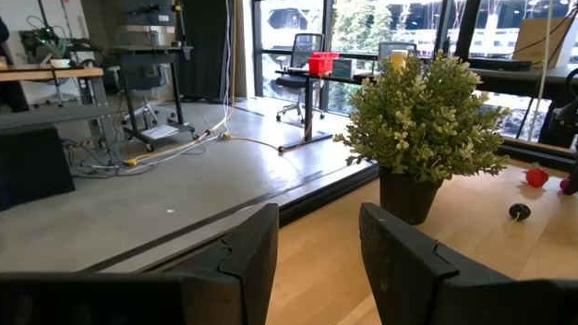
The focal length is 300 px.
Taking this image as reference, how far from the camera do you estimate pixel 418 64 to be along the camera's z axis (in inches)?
13.47

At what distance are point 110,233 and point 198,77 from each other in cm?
247.4

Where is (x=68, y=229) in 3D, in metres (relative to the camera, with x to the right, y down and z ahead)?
(-1.161, 0.353, 1.574)

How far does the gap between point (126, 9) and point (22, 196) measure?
1.578 meters

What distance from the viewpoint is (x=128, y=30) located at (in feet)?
8.381

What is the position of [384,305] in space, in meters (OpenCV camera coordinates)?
(0.027, 0.040, 0.082)

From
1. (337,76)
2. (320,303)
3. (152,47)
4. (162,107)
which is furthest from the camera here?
(162,107)

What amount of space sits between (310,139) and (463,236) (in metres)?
2.421

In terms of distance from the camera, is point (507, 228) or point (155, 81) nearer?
point (507, 228)

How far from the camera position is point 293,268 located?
1.057 ft

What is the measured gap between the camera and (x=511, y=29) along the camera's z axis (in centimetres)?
240.4

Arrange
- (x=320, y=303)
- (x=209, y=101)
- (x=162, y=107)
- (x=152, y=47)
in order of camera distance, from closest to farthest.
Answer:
(x=320, y=303), (x=152, y=47), (x=162, y=107), (x=209, y=101)

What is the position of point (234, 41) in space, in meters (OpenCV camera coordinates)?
(-0.656, -1.450, 3.587)

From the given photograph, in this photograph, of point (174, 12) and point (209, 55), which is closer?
point (174, 12)

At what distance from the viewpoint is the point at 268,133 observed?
297.8 centimetres

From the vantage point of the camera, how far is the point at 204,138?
2810 millimetres

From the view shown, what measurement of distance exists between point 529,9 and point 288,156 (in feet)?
7.228

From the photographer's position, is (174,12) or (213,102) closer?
(174,12)

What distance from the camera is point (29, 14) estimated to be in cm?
273.8

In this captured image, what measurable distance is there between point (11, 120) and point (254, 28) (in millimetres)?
2797

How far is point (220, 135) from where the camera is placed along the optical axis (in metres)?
2.978

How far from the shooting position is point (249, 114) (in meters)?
3.652

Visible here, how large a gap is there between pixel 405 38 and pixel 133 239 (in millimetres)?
2885
